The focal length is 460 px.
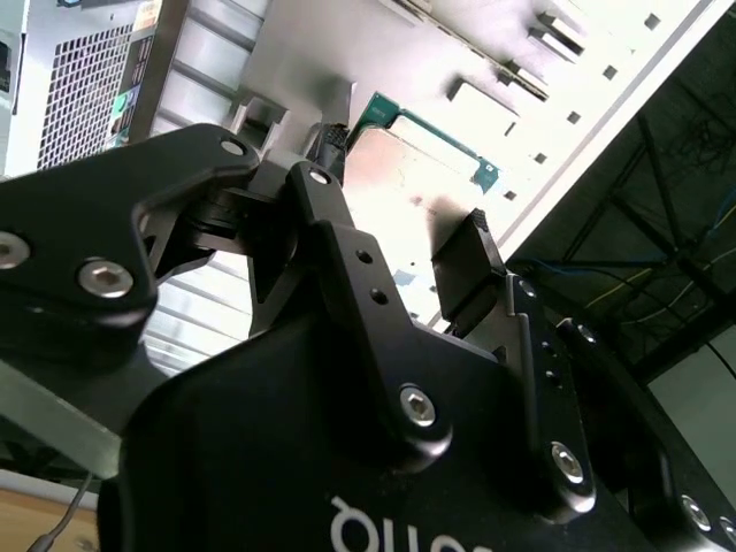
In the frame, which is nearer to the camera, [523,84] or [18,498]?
[523,84]

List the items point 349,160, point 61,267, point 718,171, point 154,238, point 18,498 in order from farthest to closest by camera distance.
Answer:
1. point 718,171
2. point 18,498
3. point 349,160
4. point 154,238
5. point 61,267

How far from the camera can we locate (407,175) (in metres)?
0.140

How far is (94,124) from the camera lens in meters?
0.281

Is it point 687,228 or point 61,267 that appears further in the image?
point 687,228

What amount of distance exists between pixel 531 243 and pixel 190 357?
111.9cm

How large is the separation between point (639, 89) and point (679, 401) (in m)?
1.181

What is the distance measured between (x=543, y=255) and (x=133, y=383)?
1.451 metres

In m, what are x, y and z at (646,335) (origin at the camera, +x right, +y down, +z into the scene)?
(0.992, 0.214, 1.593)

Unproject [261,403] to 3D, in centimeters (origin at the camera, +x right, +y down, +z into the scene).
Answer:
(-1.5, 1.8, 6.5)

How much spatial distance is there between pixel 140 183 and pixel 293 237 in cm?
3.4

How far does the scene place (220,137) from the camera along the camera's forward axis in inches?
4.28

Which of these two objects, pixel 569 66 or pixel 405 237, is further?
pixel 569 66

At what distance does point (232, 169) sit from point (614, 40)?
349 millimetres

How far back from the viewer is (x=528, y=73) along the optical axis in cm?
31.8

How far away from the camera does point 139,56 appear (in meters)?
0.302

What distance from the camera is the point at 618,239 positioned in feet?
4.432

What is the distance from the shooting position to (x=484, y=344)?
11.6 centimetres

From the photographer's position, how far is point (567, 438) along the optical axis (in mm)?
80

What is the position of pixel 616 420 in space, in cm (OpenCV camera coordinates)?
(6.0, 3.5, 10.8)

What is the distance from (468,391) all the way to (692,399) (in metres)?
1.430

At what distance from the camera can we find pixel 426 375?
2.92 inches

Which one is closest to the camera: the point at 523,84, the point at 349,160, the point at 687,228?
the point at 349,160
